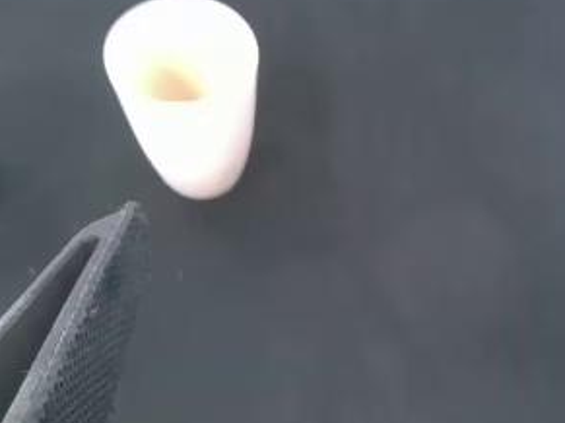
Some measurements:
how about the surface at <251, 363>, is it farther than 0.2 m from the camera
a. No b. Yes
b.
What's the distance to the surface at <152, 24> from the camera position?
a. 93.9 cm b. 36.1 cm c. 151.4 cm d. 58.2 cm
b.
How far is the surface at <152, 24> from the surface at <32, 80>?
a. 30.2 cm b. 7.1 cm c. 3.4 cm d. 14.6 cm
d.
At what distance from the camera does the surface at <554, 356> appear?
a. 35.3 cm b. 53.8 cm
a.
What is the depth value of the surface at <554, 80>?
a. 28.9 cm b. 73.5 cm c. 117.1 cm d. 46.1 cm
d.
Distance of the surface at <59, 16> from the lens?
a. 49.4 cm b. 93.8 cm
a.
